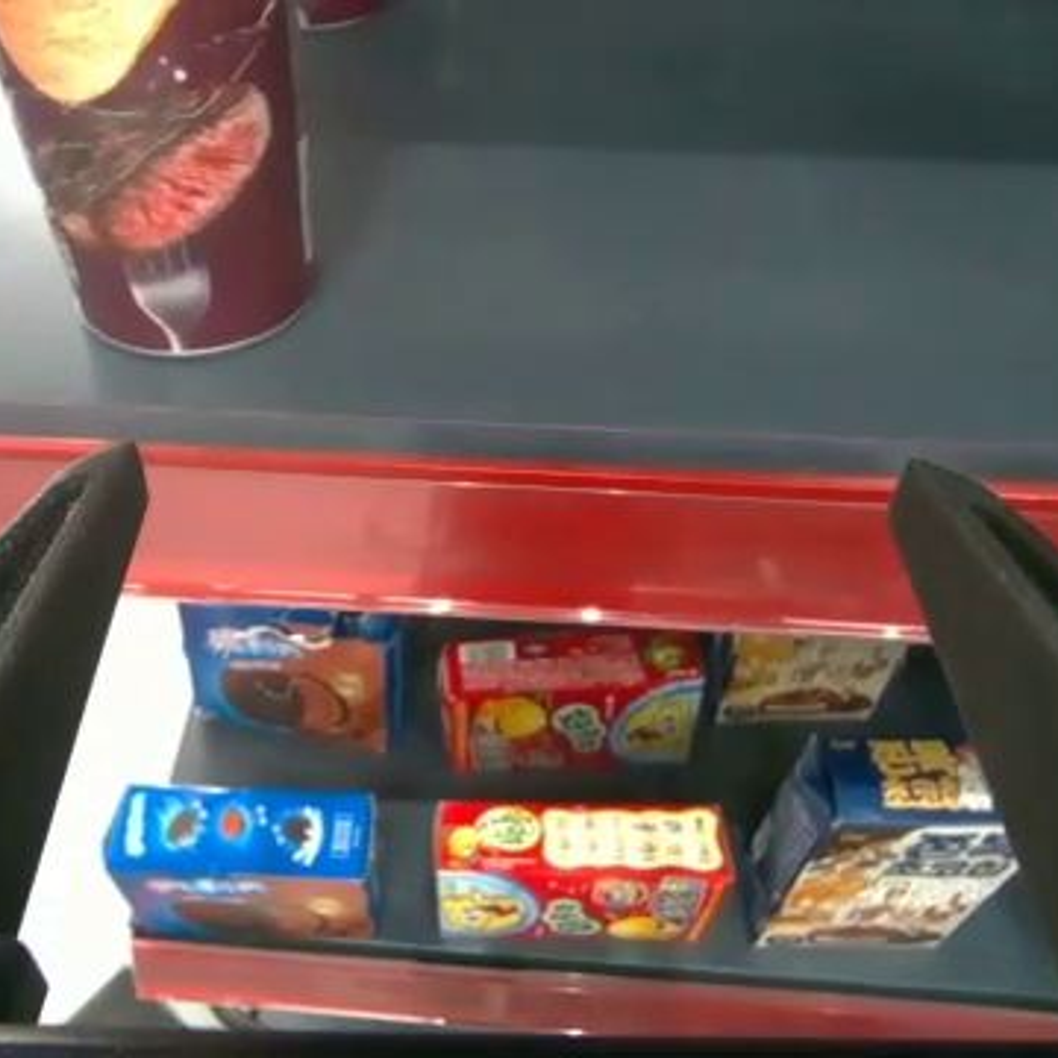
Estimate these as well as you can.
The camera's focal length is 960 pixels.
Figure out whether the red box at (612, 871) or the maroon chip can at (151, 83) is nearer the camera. The maroon chip can
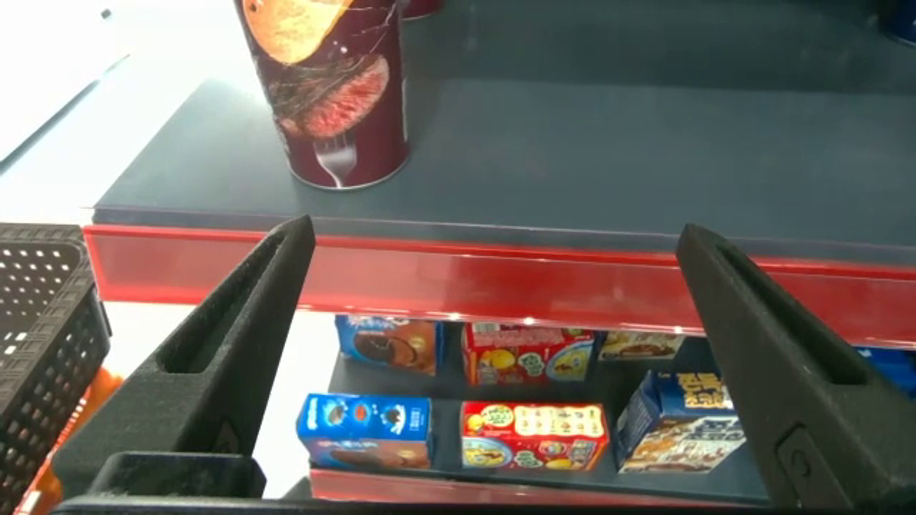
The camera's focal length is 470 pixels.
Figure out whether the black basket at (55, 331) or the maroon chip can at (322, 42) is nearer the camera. The maroon chip can
